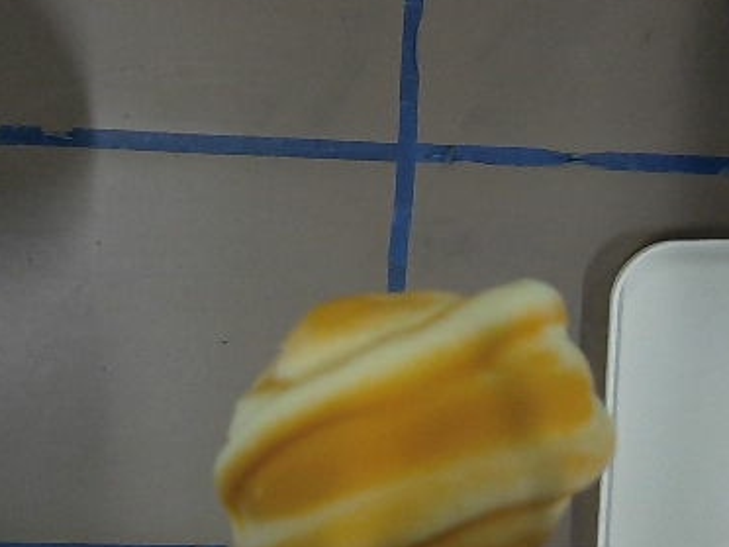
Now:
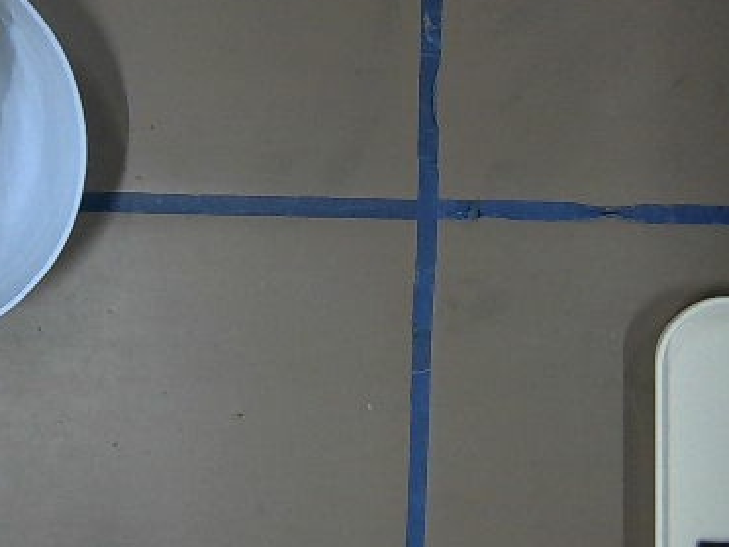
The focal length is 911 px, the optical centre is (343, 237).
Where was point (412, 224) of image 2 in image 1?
[391, 166]
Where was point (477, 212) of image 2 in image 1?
[452, 157]
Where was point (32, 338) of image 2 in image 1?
[23, 268]
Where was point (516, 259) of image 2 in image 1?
[487, 201]
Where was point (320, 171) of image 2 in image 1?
[305, 114]
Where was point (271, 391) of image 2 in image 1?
[254, 320]
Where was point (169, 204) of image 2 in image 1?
[158, 143]
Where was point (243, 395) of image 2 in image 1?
[228, 324]
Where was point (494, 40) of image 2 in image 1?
out of view
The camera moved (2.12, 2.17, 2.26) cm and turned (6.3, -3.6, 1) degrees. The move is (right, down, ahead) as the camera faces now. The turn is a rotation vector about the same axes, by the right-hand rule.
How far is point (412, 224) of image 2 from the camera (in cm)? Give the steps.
Same point in image 1: (391, 166)
Lens distortion: small
With the camera's turn undone = (391, 166) rotated by (-6.3, 3.6, -1) degrees = (448, 265)
Shift in y = 265 - 224 = 41 px
Pixels from centre = 265 - 237 = 28 px
Depth = (focal length * move down - pixels from centre * move ahead) / shift = (911 * 2.17 - 28 * 2.26) / 41 = (1976.87 - 63.28) / 41 = 1913.59 / 41 = 46.7 cm
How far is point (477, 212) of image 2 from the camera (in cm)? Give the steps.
Same point in image 1: (452, 157)
Lens distortion: small
With the camera's turn undone = (452, 157) rotated by (-6.3, 3.6, -1) degrees = (510, 255)
Shift in y = 255 - 212 = 43 px
Pixels from centre = 255 - 237 = 18 px
Depth = (focal length * move down - pixels from centre * move ahead) / shift = (911 * 2.17 - 18 * 2.26) / 43 = (1976.87 - 40.68) / 43 = 1936.19 / 43 = 45.0 cm
